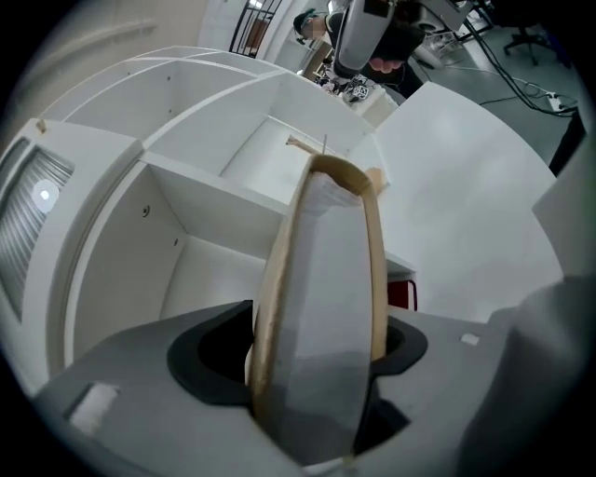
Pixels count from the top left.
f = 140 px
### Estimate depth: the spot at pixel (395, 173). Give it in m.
0.404 m

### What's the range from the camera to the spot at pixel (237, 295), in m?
0.308 m

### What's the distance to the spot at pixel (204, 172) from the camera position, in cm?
12.1 cm

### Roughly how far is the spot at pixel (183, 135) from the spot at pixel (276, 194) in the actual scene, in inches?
13.0 in

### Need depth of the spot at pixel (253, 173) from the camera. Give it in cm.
45.7 cm

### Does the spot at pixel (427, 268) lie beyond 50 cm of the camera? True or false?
false

